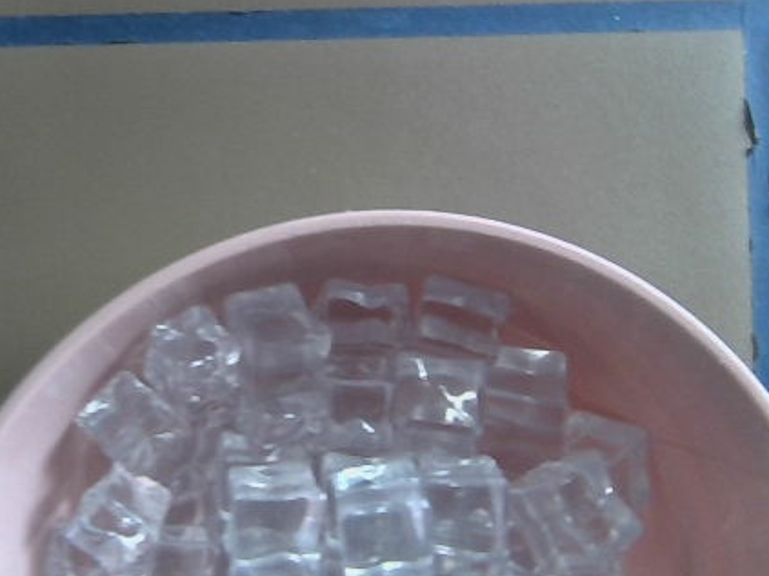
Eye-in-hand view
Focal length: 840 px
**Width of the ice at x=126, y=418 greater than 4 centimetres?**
no

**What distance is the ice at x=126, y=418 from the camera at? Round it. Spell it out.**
twenty-two centimetres

